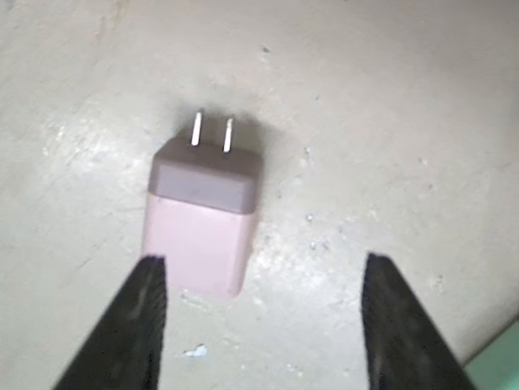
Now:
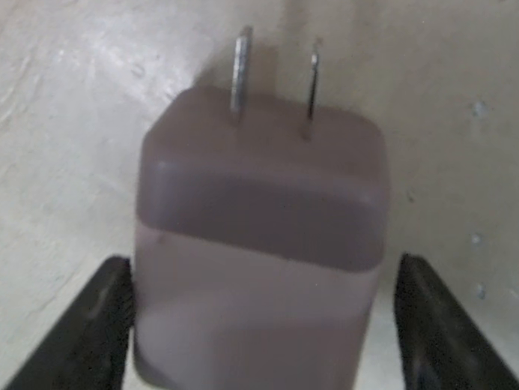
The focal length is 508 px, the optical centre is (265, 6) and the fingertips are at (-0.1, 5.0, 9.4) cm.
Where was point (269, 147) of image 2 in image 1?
[209, 161]
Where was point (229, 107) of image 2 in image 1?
[192, 144]
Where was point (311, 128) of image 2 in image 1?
[227, 156]
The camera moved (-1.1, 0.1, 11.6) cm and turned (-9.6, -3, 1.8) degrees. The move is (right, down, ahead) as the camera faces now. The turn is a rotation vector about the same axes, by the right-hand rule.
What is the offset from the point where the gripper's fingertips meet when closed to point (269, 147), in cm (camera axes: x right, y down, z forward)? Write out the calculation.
Match in image 1: (209, 161)
Lens distortion: small, but non-square pixels can throw off triangulation
Depth by eye ≈ 8.3 cm
Right of the camera = (x - centre x) · depth / focal length = (269 - 265) · 8.3 / 508 = 0.1 cm
Down from the camera = (y - centre y) · depth / focal length = (147 - 6) · 8.3 / 508 = 2.3 cm
Offset = (right, down, depth) - fingertips = (0.1, 2.3, 8.3) - (-0.1, 5.0, 9.4) = (0.2, -2.7, -1.1) cm
Between the fingers? no
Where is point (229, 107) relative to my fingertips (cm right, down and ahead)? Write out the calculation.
Match in image 1: (192, 144)
Lens distortion: small, but non-square pixels can throw off triangulation
Depth by eye ≈ 9.6 cm
Right of the camera = (x - centre x) · depth / focal length = (229 - 265) · 9.6 / 508 = -0.7 cm
Down from the camera = (y - centre y) · depth / focal length = (107 - 6) · 9.6 / 508 = 1.9 cm
Offset = (right, down, depth) - fingertips = (-0.7, 1.9, 9.6) - (-0.1, 5.0, 9.4) = (-0.6, -3.1, 0.2) cm
Between the fingers? no
